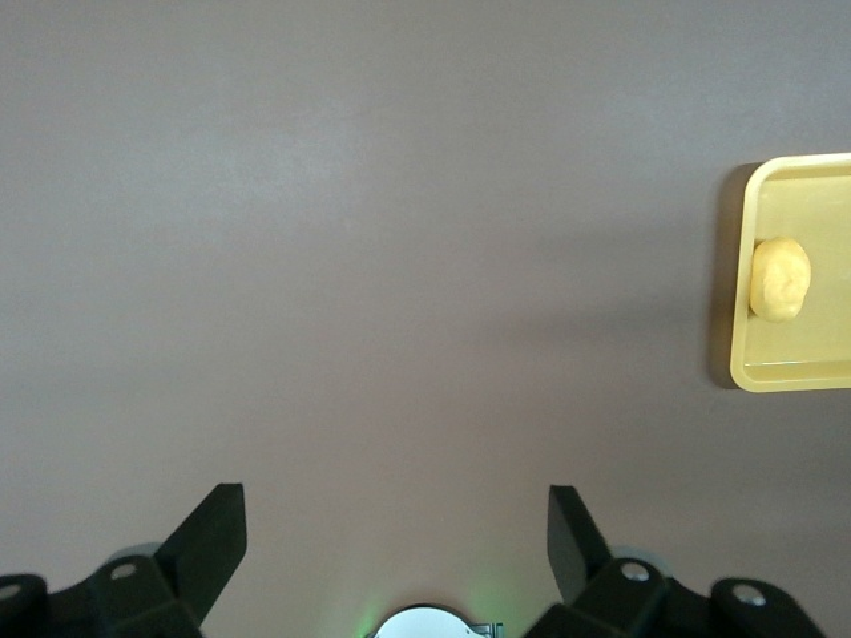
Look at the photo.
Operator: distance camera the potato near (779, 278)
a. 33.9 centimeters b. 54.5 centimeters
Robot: b
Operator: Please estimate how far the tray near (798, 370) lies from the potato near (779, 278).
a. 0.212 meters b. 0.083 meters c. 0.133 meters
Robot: c
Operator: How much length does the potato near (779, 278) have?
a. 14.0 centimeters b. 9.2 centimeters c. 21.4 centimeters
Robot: b
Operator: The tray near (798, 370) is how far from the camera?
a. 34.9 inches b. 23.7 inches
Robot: b
